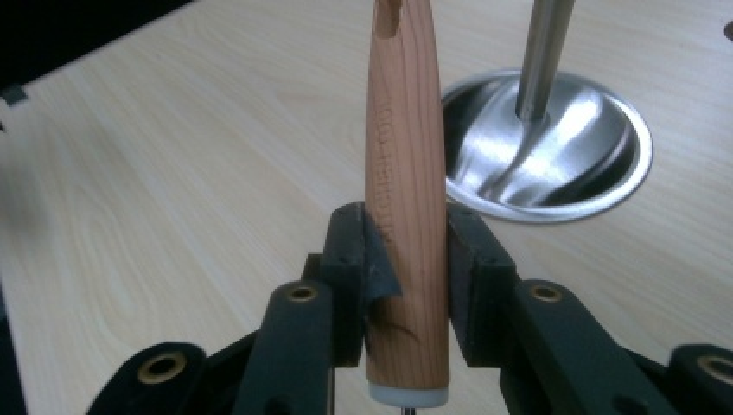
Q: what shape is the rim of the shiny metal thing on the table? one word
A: Round
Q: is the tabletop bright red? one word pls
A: No
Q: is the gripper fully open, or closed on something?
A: It's closed on a wooden handle.
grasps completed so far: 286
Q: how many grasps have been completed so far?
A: 286 grasps have been completed so far.
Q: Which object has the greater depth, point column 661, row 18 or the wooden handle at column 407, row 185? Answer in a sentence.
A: Point column 661, row 18 is the farther one.
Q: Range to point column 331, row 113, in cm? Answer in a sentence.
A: I'd estimate 30.6 cm.
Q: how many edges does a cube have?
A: A cube has 12 edges.
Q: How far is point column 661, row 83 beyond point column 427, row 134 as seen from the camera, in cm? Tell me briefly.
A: About 17.4 cm.
